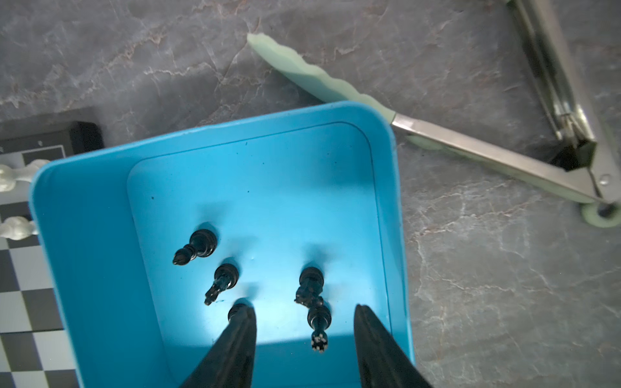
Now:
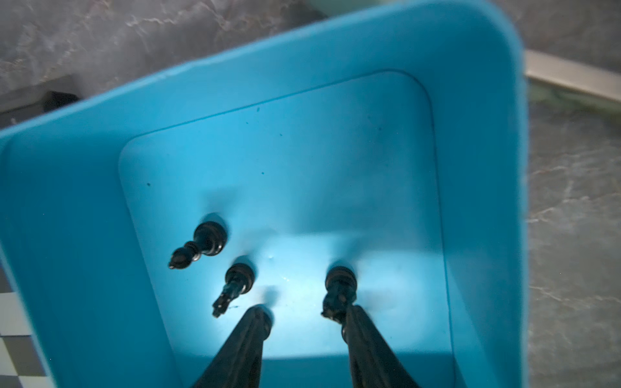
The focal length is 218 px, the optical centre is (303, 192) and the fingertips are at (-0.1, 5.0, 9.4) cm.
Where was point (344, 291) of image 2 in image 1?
[313, 285]
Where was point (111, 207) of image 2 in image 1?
[120, 216]
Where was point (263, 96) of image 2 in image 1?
[250, 136]
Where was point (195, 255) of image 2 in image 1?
[192, 255]
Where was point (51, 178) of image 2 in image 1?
[79, 193]
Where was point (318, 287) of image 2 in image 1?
[291, 282]
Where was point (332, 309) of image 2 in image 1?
[303, 296]
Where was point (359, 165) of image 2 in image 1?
[321, 188]
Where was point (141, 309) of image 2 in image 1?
[139, 303]
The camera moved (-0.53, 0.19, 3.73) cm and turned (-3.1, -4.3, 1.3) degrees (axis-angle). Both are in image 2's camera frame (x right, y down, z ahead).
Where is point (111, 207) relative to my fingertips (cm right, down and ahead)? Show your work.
In image 1: (120, 216)
Lens distortion: small
With the camera's turn undone = (120, 216) rotated by (3.1, 4.3, -1.3) degrees = (147, 207)
Shift in x = 147 - 111 = 36 px
Pixels from centre = 147 - 303 = -156 px
Depth = (focal length * move right - pixels from centre * move ahead) / shift = (218 * (-0.53) - (-156) * 3.73) / 36 = (-115.54 - (-581.88)) / 36 = 466.34 / 36 = 13.0 cm
Right of the camera = (x - centre x) * depth / focal length = (111 - 303) * 13.0 / 218 = -11.4 cm
Down from the camera = (y - centre y) * depth / focal length = (207 - 192) * 13.0 / 218 = 0.9 cm
From the fingertips = (right, down, depth) - fingertips = (-11.4, 0.9, 13.0) - (-0.1, 5.0, 9.4) = (-11.3, -4.1, 3.6) cm
Would closing now pinch that exact spot? no
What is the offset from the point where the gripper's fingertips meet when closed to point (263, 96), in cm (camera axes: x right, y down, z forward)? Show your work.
In image 1: (250, 136)
Lens distortion: small
With the camera's turn undone = (250, 136) rotated by (3.1, 4.3, -1.3) degrees = (265, 125)
Shift in y = 125 - 96 = 29 px
Pixels from centre = 125 - 192 = -67 px
Depth = (focal length * move down - pixels from centre * move ahead) / shift = (218 * 0.19 - (-67) * 3.73) / 29 = (41.42 - (-249.91)) / 29 = 291.33 / 29 = 10.0 cm
Right of the camera ~ -1.8 cm
Down from the camera ~ -4.1 cm
From the fingertips = (right, down, depth) - fingertips = (-1.8, -4.1, 10.0) - (-0.1, 5.0, 9.4) = (-1.7, -9.1, 0.6) cm
Would closing now pinch that exact spot? no
